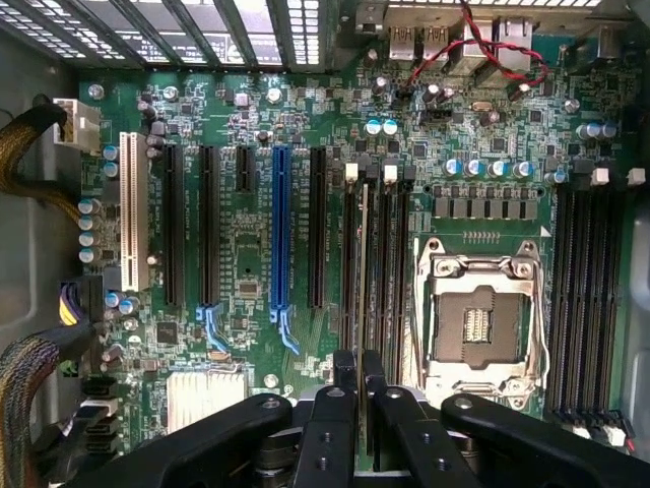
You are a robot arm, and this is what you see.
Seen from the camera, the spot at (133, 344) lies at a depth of 233 millimetres.
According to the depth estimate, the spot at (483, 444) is 96 millimetres from the camera.
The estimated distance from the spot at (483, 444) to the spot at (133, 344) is 204 millimetres.
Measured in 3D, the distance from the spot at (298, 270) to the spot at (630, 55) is 227 millimetres.
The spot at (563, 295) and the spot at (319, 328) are 143 millimetres apart.
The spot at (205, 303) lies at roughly 222 millimetres from the camera.
